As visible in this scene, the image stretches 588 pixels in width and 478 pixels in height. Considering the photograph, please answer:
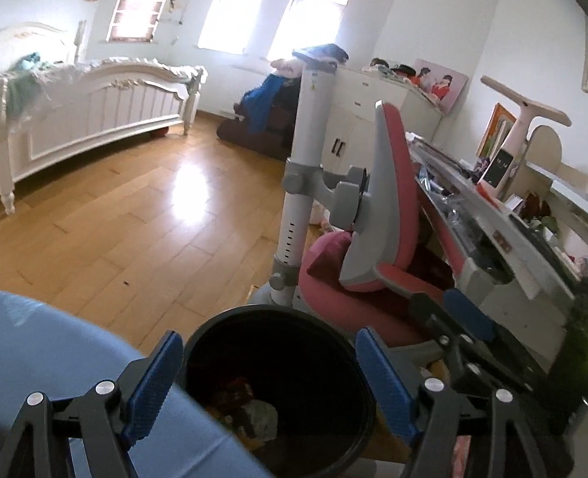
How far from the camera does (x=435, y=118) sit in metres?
1.90

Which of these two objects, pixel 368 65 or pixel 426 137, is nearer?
pixel 426 137

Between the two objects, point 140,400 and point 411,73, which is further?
point 411,73

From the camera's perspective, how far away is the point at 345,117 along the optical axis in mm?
2134

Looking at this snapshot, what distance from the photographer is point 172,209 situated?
4.374 ft

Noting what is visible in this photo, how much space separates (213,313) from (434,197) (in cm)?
79.3

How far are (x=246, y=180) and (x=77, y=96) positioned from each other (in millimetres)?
1349

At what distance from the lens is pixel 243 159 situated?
2310 millimetres

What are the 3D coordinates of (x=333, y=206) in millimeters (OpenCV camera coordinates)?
(82, -68, 554)

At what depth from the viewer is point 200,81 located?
214.8 cm

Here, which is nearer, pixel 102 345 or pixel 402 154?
pixel 102 345

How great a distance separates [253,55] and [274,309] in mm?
3358

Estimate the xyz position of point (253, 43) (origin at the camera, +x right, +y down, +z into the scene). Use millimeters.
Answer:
(-426, -2441, 2655)

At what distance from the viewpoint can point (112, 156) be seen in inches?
62.24

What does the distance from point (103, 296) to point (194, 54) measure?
3.45 meters

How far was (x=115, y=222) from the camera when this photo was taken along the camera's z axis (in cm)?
107.5

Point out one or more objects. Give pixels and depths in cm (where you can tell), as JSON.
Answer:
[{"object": "wooden floor", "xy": [123, 233], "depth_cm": 104.2}, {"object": "blue cloth", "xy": [14, 347]}, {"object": "cluttered desk", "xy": [515, 242]}, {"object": "black bin", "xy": [345, 355], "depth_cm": 39.0}, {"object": "white bed", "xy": [101, 102], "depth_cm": 119.4}, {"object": "red chair", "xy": [380, 233], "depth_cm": 48.5}]

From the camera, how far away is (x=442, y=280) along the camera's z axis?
2.179 feet
